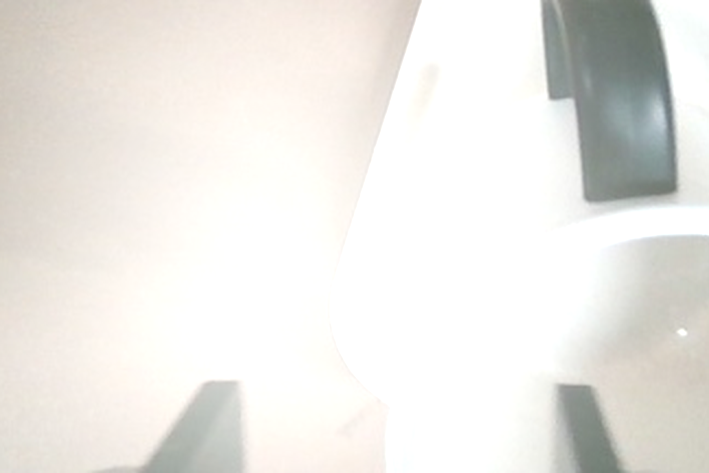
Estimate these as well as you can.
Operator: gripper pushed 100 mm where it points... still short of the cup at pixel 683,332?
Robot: No.
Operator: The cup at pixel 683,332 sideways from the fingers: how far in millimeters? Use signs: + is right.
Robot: 74
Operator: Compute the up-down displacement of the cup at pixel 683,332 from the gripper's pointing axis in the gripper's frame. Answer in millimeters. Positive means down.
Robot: -2
